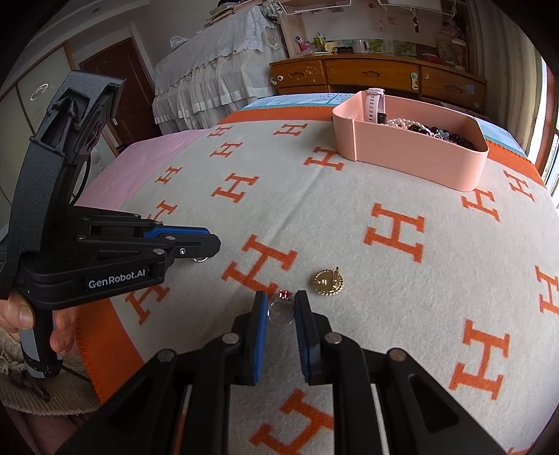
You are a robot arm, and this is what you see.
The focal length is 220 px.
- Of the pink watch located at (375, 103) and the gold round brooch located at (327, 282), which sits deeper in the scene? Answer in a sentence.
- Given the pink watch located at (375, 103) and the gold round brooch located at (327, 282), the farther one from the lens is the pink watch.
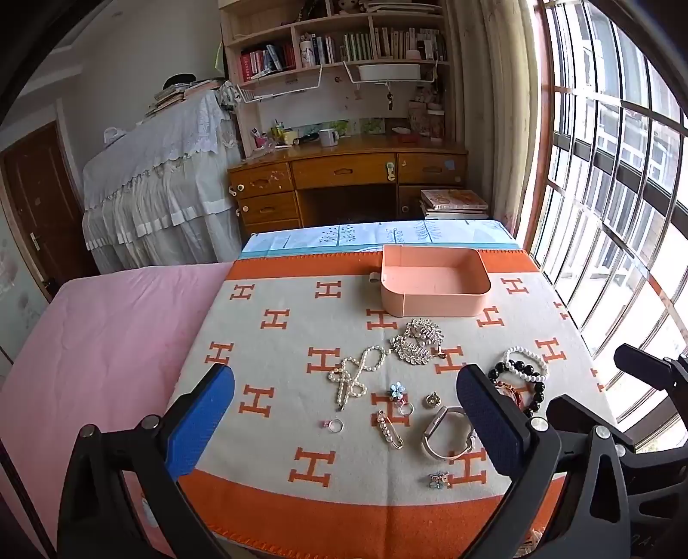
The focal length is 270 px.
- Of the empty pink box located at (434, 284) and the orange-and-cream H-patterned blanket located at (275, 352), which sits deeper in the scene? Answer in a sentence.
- Given the empty pink box located at (434, 284) and the orange-and-cream H-patterned blanket located at (275, 352), the farther one from the lens is the empty pink box.
